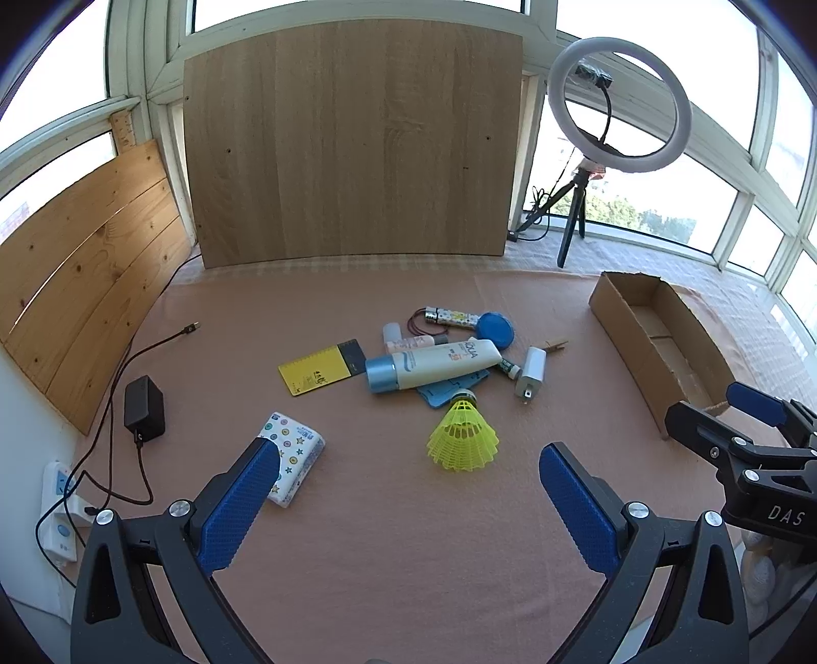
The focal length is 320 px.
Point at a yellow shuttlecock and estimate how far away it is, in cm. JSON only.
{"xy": [462, 439], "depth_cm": 25.1}
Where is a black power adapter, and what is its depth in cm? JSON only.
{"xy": [144, 408], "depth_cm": 24.8}
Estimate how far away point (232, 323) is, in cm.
39.0
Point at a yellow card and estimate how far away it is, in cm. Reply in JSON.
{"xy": [315, 368], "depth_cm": 34.3}
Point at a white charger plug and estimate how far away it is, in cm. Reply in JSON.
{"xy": [531, 370], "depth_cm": 31.2}
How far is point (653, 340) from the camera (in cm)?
39.5
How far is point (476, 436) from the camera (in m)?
0.247
